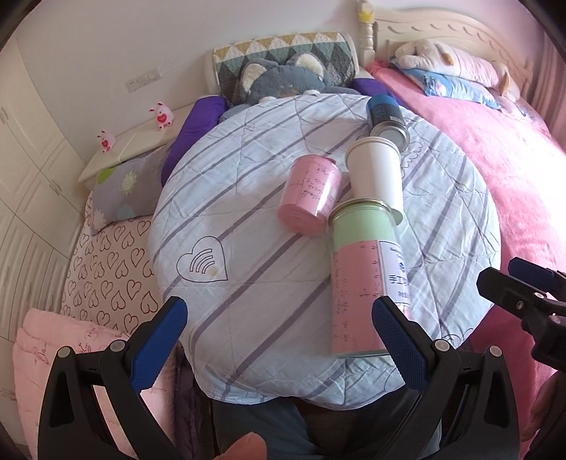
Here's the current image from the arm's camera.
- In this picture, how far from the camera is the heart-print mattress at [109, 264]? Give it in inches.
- Roughly 32.0 in.
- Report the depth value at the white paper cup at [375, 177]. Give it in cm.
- Roughly 21.9 cm.
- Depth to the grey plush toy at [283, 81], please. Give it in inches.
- Roughly 31.1 in.
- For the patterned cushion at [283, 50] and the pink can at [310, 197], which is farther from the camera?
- The patterned cushion.
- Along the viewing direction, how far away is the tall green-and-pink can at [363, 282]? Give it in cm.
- Roughly 15.4 cm.
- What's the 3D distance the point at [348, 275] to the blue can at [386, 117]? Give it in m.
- Roughly 0.252 m.
